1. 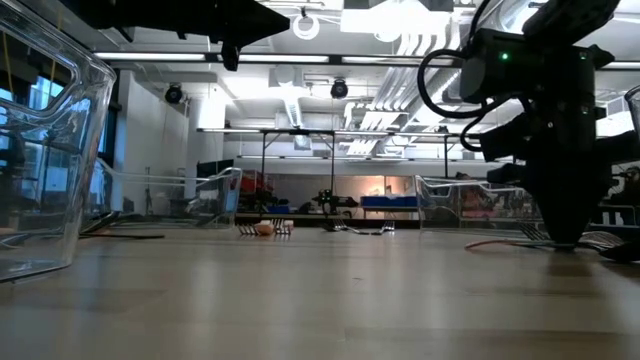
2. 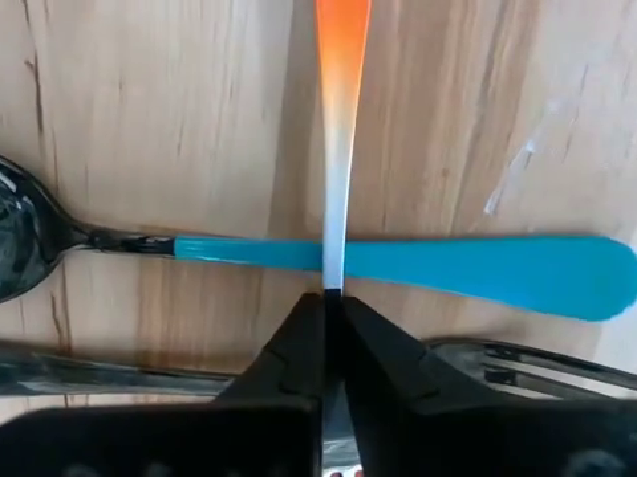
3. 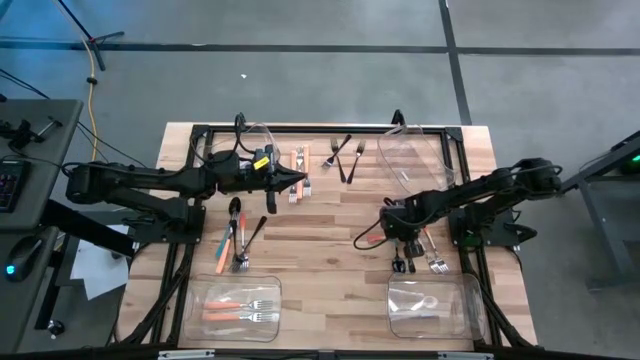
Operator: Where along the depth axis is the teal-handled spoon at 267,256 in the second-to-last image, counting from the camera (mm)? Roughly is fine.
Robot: approx. 101 millimetres
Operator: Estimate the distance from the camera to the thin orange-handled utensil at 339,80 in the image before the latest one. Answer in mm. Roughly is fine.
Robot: approx. 93 millimetres
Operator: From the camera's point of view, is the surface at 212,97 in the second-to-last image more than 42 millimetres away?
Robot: yes
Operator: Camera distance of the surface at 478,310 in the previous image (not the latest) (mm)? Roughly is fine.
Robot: approx. 108 millimetres
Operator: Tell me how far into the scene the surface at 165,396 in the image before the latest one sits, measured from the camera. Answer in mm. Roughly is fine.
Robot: approx. 112 millimetres
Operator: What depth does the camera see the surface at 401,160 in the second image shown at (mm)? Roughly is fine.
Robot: approx. 99 millimetres
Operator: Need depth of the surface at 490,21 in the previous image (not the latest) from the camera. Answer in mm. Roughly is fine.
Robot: approx. 93 millimetres
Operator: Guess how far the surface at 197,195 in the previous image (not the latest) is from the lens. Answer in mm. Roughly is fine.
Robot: approx. 100 millimetres
